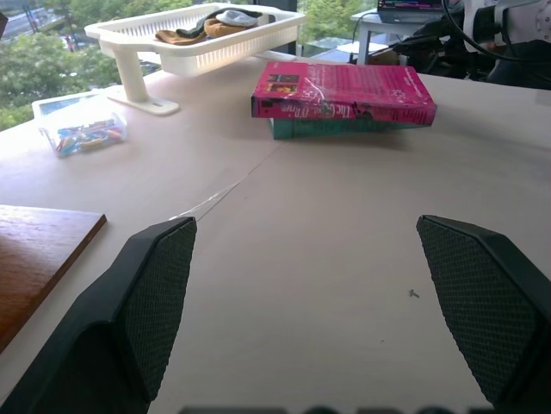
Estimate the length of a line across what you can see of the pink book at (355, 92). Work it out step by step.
Physical size ≈ 23.0 cm
Endpoints: (255, 88), (430, 96)
Size in the image = √((430 − 255)² + (96 − 88)²) = 175 px
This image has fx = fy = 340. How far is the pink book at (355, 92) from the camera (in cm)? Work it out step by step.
Depth = focal length × physical size / size in the image = 340 × 23.0 / 175 = 44.7 cm
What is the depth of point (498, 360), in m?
0.067
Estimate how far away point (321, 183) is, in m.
0.362
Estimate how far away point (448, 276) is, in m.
0.087
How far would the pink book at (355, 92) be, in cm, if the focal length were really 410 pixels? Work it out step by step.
Depth = focal length × physical size / size in the image = 410 × 23.0 / 175 = 53.9 cm
